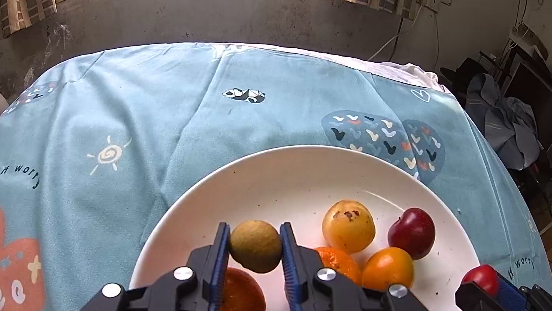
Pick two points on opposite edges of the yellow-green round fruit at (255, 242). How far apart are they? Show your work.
True size ≈ 2.7 cm
Edge pixels: (255, 219), (255, 273)
Size in the image = 273 - 219 = 54 px
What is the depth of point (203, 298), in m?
0.071
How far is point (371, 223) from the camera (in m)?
0.144
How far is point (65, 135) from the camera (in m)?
0.198
